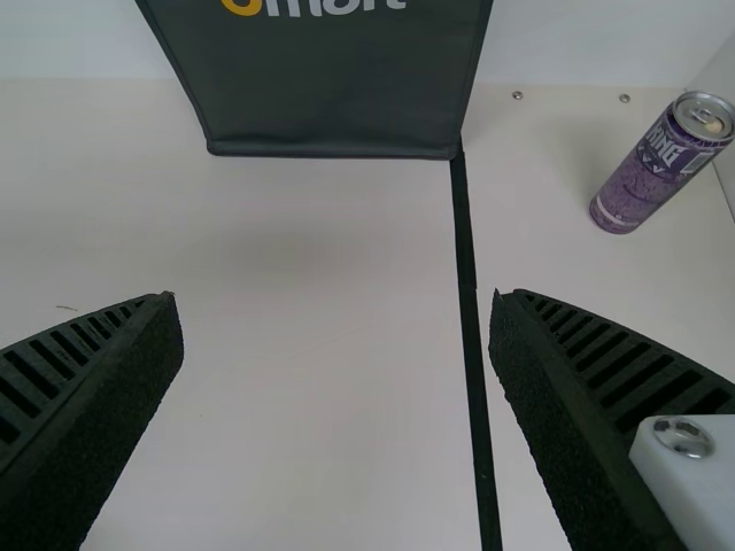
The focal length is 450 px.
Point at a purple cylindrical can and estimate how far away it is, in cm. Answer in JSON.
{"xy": [695, 126], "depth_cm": 36.8}
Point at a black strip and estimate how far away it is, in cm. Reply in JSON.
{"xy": [461, 198], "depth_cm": 51.8}
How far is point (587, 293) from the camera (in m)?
0.471
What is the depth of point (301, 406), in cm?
42.0
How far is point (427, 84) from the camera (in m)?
0.451
